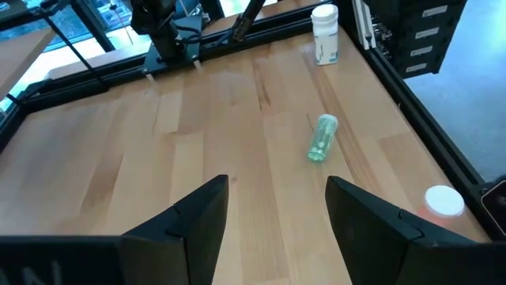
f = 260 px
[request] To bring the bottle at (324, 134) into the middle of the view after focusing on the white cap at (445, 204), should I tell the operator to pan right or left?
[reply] Left.
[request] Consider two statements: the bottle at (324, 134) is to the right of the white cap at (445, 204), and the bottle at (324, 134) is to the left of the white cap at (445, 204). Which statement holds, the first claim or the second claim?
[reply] The second claim.
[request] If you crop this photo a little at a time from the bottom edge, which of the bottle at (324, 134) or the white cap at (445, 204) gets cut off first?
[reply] The white cap.
